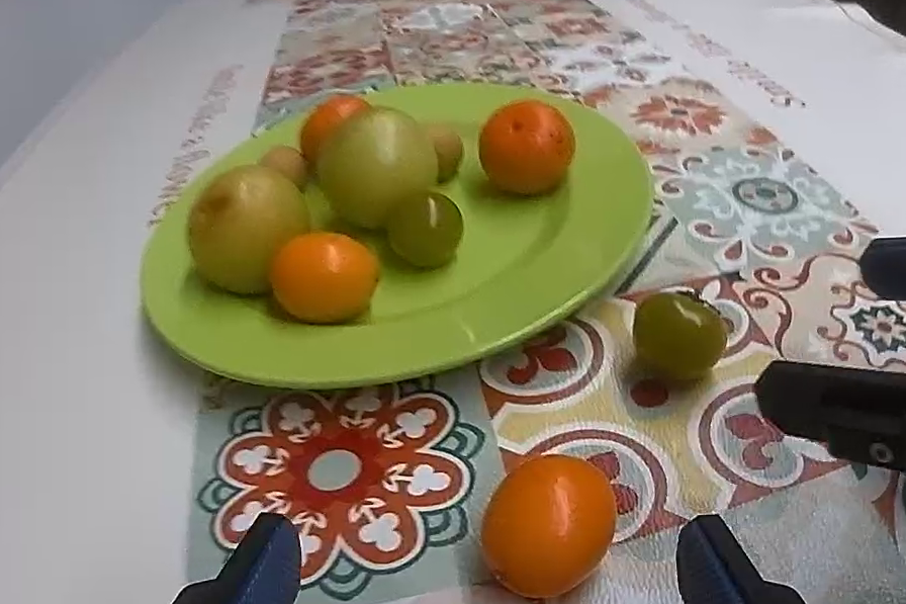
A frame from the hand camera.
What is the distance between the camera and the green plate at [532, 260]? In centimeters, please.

22.5 cm

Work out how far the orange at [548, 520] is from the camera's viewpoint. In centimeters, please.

13.7 cm

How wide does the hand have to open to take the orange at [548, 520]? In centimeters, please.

3.0 cm

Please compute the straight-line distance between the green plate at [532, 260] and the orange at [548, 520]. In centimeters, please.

11.4 cm

